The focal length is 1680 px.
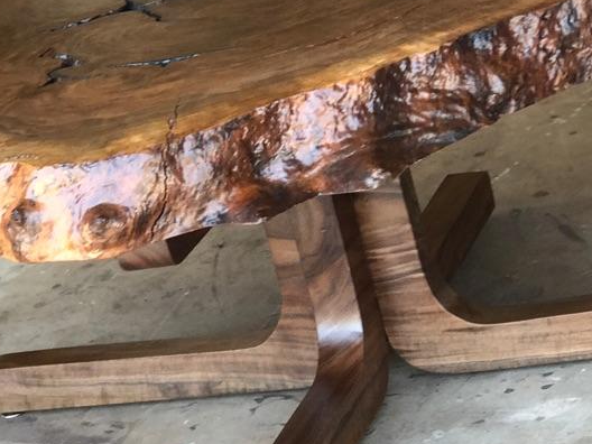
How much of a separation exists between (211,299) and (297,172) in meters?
0.81

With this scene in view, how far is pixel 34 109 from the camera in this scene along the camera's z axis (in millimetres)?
1389

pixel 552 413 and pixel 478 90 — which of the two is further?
pixel 552 413

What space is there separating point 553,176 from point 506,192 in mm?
67

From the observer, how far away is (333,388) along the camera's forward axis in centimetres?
168

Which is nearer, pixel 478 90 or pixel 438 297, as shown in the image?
pixel 478 90

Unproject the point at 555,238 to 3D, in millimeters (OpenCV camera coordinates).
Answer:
(312, 20, 2023)

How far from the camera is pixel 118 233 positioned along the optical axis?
124 cm

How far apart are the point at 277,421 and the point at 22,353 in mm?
340

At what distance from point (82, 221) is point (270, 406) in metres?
0.61

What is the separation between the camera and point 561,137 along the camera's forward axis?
2.35m

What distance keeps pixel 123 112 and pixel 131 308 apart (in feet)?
2.65

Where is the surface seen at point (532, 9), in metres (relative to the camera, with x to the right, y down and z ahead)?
(0.18, -0.17, 1.31)

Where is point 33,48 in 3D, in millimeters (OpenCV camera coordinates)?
(-248, -163, 1587)

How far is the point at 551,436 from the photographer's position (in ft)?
5.27

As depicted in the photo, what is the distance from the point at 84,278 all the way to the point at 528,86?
103 cm

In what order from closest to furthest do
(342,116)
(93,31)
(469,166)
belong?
(342,116)
(93,31)
(469,166)

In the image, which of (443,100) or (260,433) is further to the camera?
(260,433)

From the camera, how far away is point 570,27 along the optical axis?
1322mm

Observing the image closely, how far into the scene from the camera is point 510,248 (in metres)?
2.02

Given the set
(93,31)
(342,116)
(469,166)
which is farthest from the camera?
(469,166)

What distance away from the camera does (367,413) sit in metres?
1.69

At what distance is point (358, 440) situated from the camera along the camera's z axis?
1.67 m
